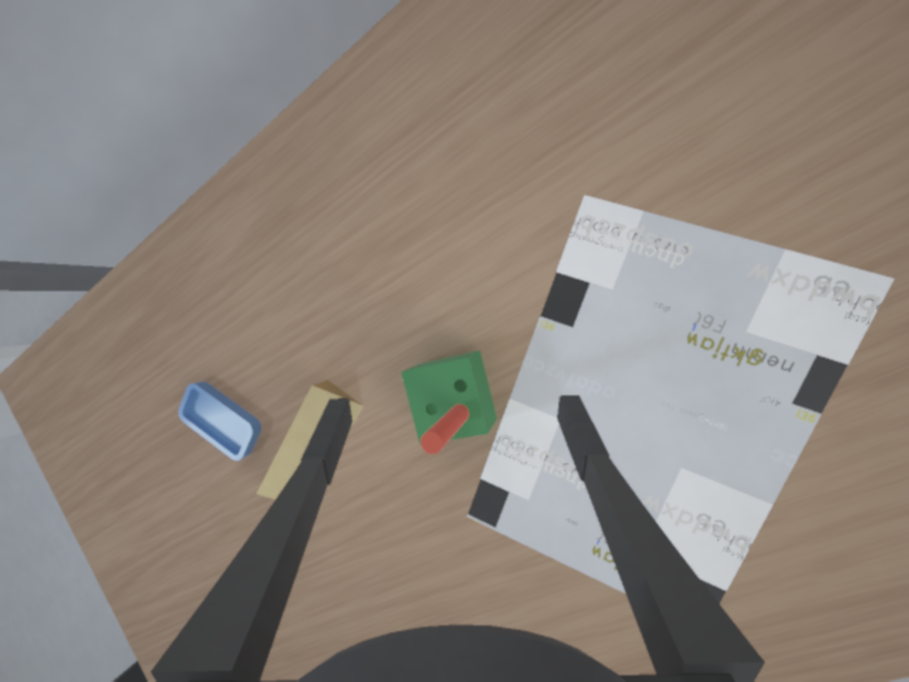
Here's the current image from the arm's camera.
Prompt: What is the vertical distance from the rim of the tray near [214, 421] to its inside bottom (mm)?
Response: 8

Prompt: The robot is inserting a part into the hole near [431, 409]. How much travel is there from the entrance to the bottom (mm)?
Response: 4

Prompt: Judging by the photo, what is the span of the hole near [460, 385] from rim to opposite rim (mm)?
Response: 11

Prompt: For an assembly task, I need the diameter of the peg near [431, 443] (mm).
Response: 15

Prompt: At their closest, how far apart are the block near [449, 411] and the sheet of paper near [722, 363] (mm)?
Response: 4

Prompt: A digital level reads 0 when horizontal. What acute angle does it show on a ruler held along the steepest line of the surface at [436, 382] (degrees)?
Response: 0

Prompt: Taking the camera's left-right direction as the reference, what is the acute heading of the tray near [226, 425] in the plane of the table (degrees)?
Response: 29

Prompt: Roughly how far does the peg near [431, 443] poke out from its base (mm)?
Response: 68

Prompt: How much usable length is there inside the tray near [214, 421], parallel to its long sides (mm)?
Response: 83

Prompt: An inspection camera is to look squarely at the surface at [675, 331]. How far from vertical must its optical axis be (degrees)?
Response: 0

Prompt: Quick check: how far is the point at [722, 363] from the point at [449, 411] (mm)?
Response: 207

